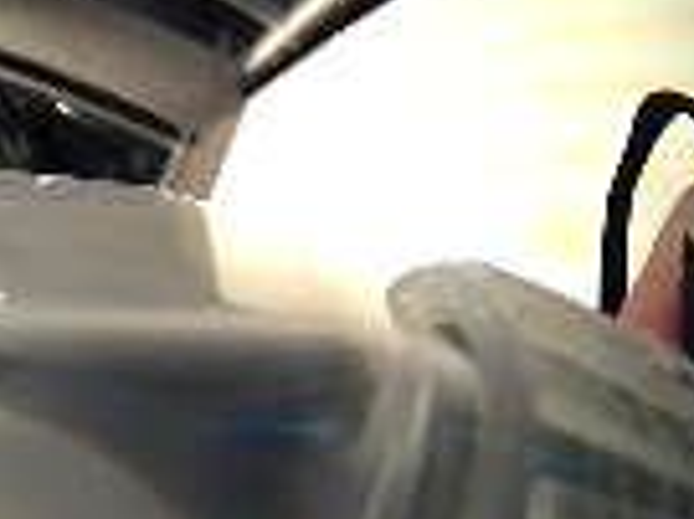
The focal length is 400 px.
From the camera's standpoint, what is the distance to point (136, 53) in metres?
2.123

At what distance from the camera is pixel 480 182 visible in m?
0.366

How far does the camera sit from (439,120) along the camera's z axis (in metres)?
0.436

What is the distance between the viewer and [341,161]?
1.789ft

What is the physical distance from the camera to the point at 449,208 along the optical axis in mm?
382

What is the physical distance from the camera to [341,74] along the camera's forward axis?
0.643 metres

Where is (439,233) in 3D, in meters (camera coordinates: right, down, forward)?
(0.082, -0.023, 0.377)

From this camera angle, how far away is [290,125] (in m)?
0.716

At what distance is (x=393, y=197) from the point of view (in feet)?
1.452

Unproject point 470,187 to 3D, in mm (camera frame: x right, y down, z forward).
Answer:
(111, -62, 373)

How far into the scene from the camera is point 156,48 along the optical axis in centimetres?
219.2
